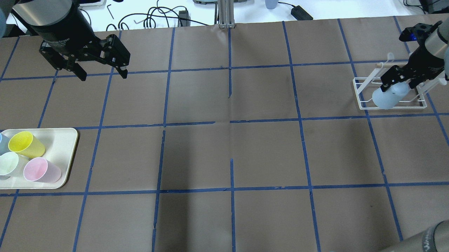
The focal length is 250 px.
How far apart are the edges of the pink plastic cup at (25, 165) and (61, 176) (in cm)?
10.6
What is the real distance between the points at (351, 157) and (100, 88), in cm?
96.7
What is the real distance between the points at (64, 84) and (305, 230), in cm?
104.7
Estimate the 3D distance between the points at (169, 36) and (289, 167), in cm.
74.6
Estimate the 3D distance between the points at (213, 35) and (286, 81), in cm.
37.8
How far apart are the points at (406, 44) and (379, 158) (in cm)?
52.2
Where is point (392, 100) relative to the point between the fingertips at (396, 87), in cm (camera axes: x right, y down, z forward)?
-1.2, 4.1, -0.1
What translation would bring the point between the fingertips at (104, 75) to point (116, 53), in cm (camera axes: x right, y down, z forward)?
6.2, -2.4, -7.9
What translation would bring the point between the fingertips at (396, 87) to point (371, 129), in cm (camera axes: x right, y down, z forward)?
-2.0, 13.0, 9.4
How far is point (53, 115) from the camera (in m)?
0.940
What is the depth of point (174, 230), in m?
0.744
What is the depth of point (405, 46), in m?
0.982
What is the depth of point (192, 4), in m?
1.246
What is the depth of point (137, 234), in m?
0.744
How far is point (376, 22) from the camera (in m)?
1.036
